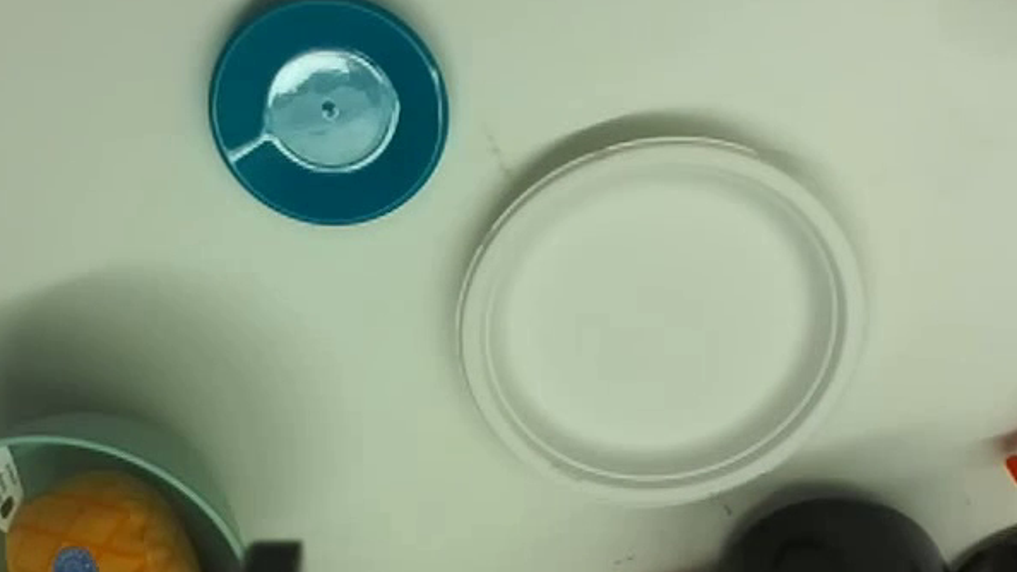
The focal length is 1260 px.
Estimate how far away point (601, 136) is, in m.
0.523
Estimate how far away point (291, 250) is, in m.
0.559
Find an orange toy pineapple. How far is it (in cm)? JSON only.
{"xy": [105, 566], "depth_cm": 55.2}
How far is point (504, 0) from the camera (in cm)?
49.9
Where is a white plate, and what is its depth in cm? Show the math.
Pixel: (660, 300)
Edges: (505, 212), (814, 428)
Span in pixels = √((814 - 505)² + (428 - 212)²) = 377 px
Actual span ≈ 17.5 cm
Distance = focal length × actual span / span in pixels = 1260 × 17.5 / 377 = 58.5 cm
